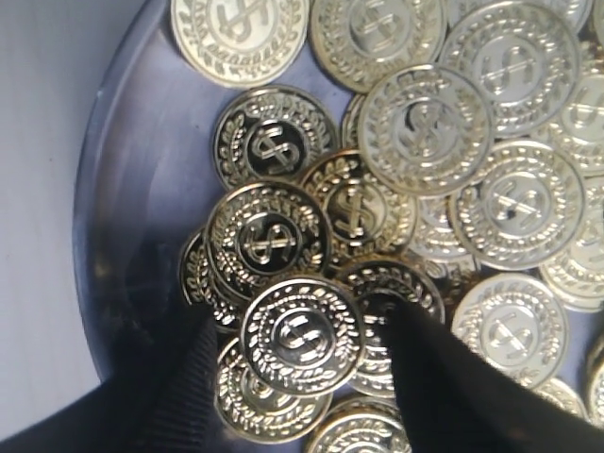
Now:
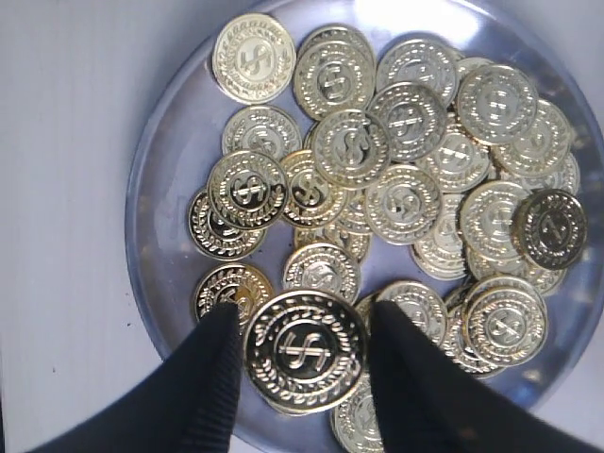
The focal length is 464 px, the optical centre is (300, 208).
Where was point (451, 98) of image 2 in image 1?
[583, 17]
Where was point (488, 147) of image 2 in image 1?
out of view
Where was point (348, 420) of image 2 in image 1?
out of view
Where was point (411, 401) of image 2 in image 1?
on the gripper
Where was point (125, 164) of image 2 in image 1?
[72, 210]
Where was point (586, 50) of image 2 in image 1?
out of view
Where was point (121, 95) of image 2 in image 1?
[45, 105]
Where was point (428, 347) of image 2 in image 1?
on the gripper
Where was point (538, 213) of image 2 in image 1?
out of view
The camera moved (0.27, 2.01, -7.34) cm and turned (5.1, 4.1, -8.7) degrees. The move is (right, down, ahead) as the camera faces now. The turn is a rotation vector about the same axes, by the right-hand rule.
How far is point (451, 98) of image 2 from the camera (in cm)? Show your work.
Same point in image 1: (583, 17)
Lens distortion: small
Without the rotation = (583, 17) rotated by (-5.1, -4.1, 8.7) degrees = (553, 109)
Disparity in x = 553 - 451 = 102 px
Pixels from centre = 553 - 300 = 253 px
Depth = (focal length × move right - pixels from centre × move ahead) / disparity = (464 × 0.27 - 253 × (-7.34)) / 102 = (125.28 - (-1857.02)) / 102 = 1982.3 / 102 = 19.4 cm
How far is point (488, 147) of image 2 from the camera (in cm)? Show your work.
Same point in image 1: out of view, so can't triangulate
Estimated depth ≈ 19.9 cm
